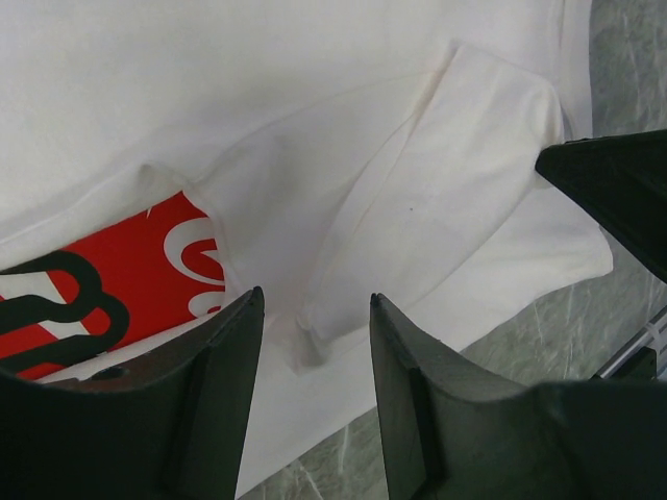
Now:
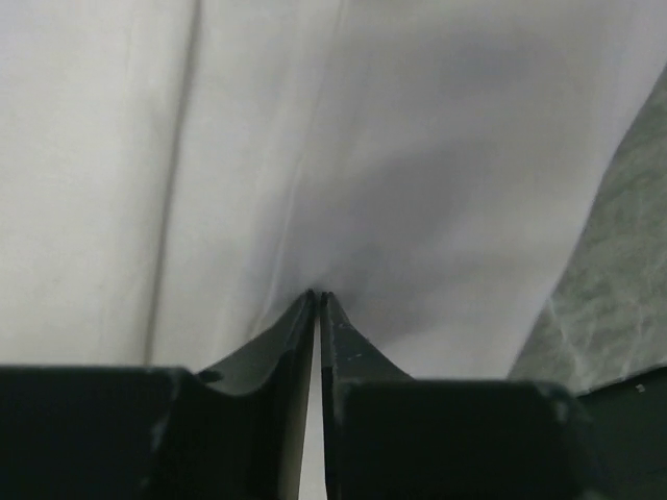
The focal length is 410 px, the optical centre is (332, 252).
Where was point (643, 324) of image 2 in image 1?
out of view
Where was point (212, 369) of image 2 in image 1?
on the gripper
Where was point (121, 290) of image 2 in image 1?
out of view
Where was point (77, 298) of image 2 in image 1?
out of view
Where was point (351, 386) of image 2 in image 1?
on the gripper
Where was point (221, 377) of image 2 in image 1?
on the gripper
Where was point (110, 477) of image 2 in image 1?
on the gripper
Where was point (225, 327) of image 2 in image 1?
out of view
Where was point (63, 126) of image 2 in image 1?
out of view
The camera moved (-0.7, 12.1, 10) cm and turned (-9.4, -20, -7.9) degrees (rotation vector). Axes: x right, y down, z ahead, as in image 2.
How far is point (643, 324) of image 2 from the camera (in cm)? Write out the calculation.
In image 1: out of view, so can't triangulate
Estimated depth ≈ 18.2 cm
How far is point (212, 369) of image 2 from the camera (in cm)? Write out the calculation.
In image 1: it moves with the camera, so can't triangulate
Estimated depth ≈ 7.9 cm
